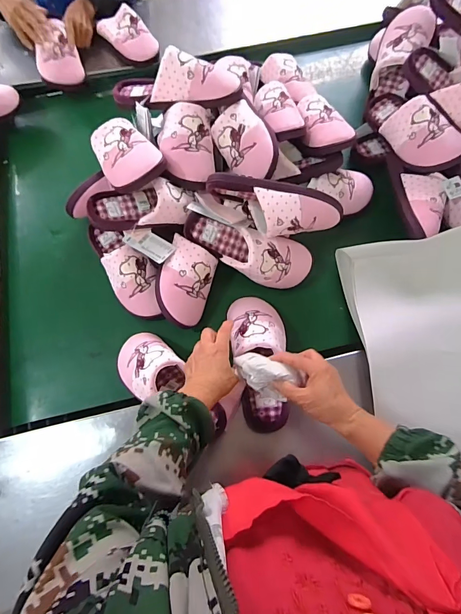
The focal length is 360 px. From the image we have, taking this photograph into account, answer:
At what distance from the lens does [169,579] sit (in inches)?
8.85

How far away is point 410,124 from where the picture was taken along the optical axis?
675mm

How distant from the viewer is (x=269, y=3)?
98.7cm

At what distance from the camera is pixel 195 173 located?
0.625m

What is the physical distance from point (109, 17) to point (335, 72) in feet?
1.885

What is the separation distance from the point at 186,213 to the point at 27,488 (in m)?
0.542

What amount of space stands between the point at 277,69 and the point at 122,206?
0.466 m

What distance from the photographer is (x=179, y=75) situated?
62.1 cm

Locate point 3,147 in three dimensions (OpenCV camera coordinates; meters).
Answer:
(-0.549, -0.386, 0.859)

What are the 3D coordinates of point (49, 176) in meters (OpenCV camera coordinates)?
(-0.434, -0.313, 0.855)

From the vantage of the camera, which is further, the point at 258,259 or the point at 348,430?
the point at 258,259

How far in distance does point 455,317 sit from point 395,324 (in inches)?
3.75

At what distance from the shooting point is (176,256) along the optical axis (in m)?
0.650

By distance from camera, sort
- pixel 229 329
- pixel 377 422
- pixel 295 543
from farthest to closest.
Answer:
pixel 229 329 > pixel 377 422 > pixel 295 543

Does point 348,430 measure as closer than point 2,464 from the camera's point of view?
Yes

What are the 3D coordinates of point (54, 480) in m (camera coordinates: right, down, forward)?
(-0.296, 0.293, 0.600)

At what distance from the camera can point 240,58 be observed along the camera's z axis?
792mm

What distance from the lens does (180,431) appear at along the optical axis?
437 mm

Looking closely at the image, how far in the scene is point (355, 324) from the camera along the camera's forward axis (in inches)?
25.92

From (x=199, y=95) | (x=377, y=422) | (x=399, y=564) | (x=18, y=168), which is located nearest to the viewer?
(x=399, y=564)

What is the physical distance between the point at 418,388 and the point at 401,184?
39.2 centimetres

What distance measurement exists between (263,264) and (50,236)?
488 mm

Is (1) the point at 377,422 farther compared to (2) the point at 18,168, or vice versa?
(2) the point at 18,168
